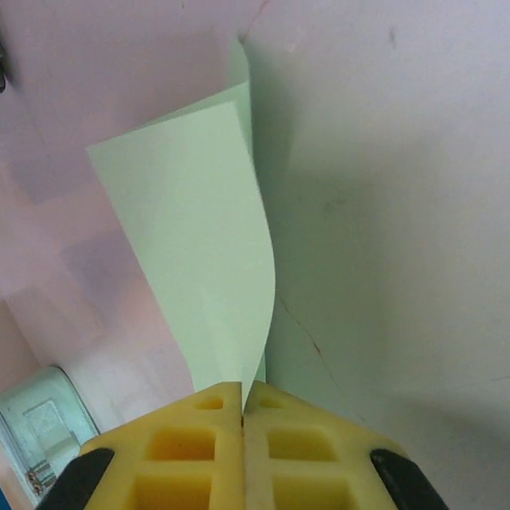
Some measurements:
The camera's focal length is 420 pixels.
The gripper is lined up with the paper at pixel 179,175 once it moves 21 millimeters to the left and 34 millimeters up.
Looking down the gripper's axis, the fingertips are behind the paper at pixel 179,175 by 65 millimeters.
